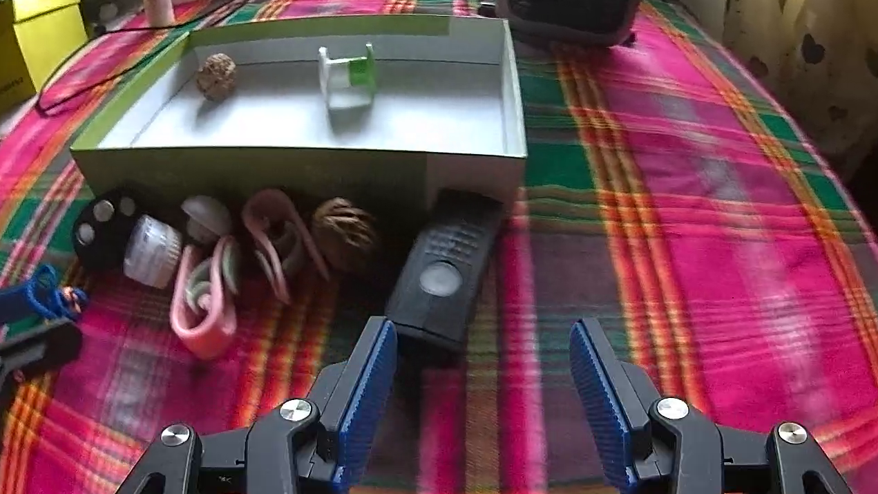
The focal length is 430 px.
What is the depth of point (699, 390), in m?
0.135
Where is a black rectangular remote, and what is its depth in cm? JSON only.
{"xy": [430, 307], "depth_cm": 13.1}
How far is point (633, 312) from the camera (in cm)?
15.8
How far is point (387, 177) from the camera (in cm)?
16.4
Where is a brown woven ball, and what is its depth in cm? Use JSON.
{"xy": [215, 76], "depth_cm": 22.0}
